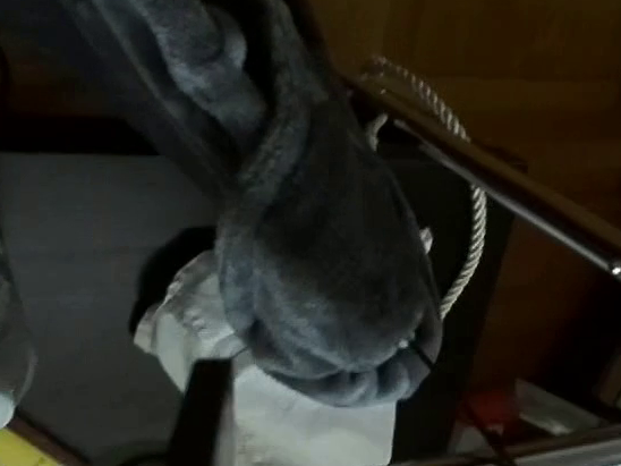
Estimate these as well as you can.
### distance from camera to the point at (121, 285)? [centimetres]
67.8 centimetres

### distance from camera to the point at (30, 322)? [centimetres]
65.5 centimetres

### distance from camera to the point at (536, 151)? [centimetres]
137.1 centimetres

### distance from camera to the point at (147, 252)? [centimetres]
67.5 centimetres

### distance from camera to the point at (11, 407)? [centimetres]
46.0 centimetres

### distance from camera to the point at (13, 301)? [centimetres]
56.4 centimetres

